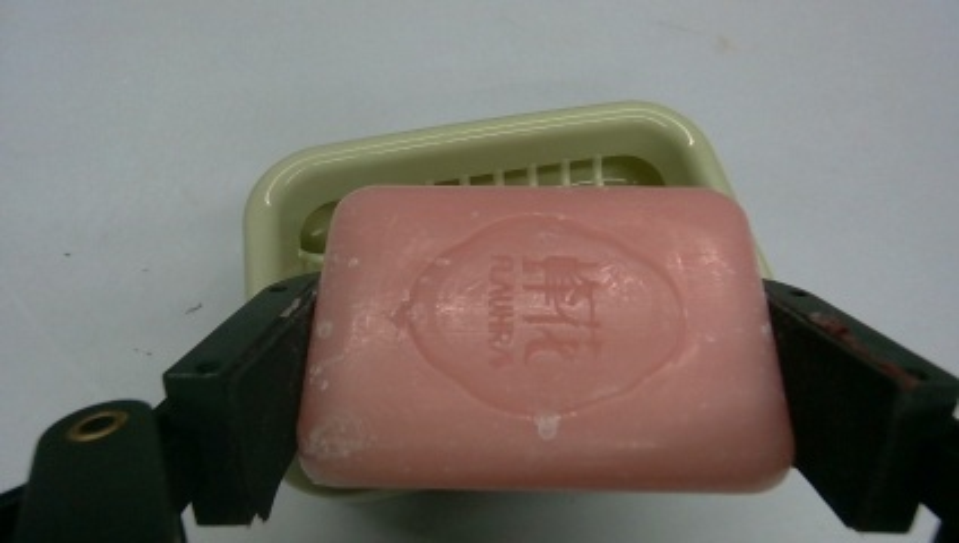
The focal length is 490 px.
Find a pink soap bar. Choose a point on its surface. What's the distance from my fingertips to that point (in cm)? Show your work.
Where the fingertips would meet: at (521, 304), depth: about 11.4 cm
Pink soap bar: at (543, 349), depth: about 6.9 cm
Forward = object depth - fingertip depth = 6.9 - 11.4 = -4.5 cm
Right of the fingertips: about -0.1 cm
Down from the fingertips: about 0.3 cm
Total distance = sqrt(forward^2 + right^2 + down^2) = sqrt((-4.5)^2 + (-0.1)^2 + 0.3^2) = 4.5 cm
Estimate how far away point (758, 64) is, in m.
0.186
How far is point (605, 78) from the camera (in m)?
0.181
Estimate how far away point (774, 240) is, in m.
0.156
